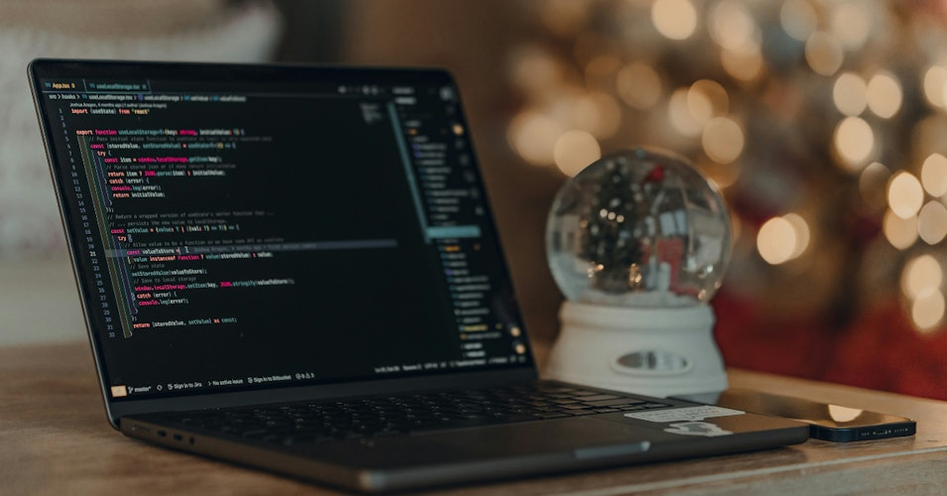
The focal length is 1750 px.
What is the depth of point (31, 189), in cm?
138.8
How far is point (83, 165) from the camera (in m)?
0.95
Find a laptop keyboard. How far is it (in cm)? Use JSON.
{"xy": [412, 412], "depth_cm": 89.9}
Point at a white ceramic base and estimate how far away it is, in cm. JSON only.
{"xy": [639, 349], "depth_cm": 103.3}
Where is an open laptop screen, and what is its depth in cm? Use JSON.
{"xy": [274, 223], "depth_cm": 99.5}
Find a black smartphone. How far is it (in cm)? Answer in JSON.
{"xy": [821, 417], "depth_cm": 92.7}
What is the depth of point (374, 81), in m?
1.06
